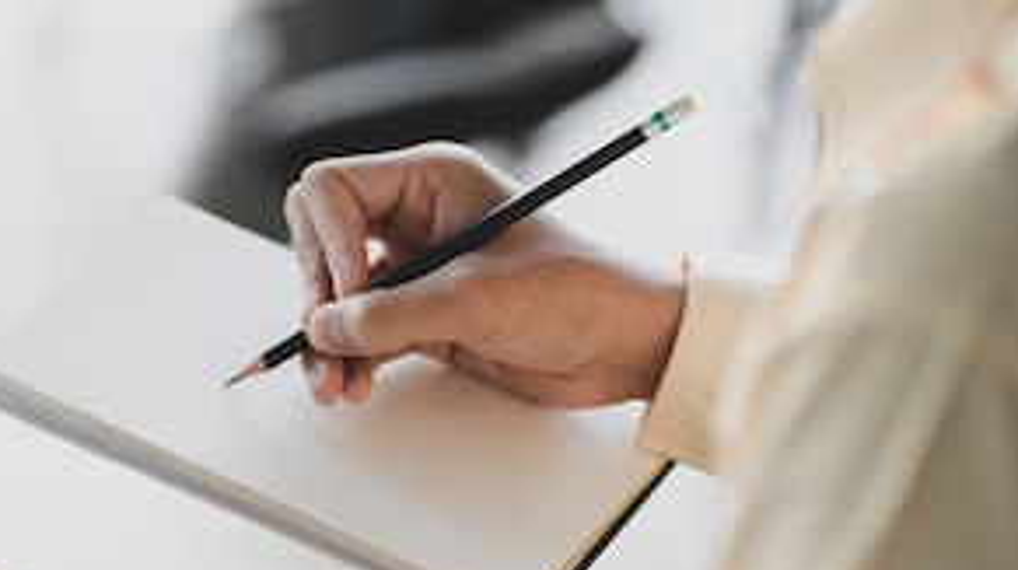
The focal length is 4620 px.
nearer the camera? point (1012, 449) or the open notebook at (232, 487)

Point (1012, 449).

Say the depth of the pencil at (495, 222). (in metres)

Around 1.4 m.

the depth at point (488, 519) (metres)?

Around 1.3 m.

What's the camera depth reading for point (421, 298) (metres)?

Around 1.4 m.

